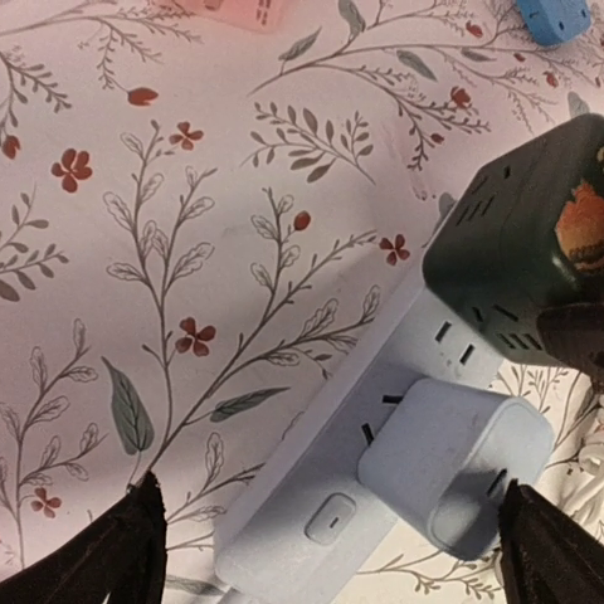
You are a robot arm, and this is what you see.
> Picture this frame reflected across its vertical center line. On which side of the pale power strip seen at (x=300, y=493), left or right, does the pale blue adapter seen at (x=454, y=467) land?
left
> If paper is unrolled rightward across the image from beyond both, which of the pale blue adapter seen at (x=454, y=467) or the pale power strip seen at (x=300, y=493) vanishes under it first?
the pale power strip
